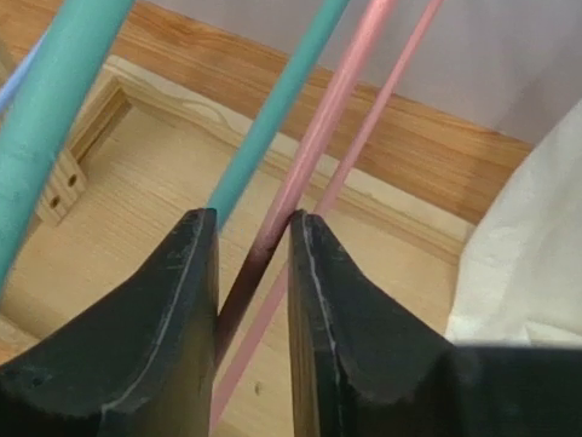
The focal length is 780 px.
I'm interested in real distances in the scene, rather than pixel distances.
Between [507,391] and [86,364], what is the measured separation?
5.2 cm

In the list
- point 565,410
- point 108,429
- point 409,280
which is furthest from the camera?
point 409,280

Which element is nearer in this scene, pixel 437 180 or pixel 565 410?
pixel 565 410

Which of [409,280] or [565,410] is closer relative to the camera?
[565,410]

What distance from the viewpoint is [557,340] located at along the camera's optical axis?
495mm

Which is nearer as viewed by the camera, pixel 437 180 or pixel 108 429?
pixel 108 429

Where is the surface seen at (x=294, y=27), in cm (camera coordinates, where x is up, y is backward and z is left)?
(16.2, -64.8, -0.3)

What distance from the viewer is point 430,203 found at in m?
0.57

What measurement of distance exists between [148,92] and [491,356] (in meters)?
0.62

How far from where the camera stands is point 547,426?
34 millimetres

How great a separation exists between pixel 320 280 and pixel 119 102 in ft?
1.89

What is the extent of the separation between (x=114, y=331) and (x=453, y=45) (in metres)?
0.52

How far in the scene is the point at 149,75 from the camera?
627mm

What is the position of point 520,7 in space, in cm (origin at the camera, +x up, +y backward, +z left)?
(13.8, -50.7, -15.0)

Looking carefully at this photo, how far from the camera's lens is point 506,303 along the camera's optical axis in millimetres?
522

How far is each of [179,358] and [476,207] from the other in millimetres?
546

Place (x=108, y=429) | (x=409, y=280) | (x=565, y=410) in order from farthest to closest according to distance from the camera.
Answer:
(x=409, y=280)
(x=108, y=429)
(x=565, y=410)

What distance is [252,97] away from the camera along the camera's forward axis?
0.67 m

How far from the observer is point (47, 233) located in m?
0.62

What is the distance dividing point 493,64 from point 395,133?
0.11 metres

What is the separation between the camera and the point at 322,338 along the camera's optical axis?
3.49 inches

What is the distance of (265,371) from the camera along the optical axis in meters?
0.57

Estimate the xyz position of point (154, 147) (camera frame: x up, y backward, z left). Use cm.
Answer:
(6.1, -65.1, 11.5)
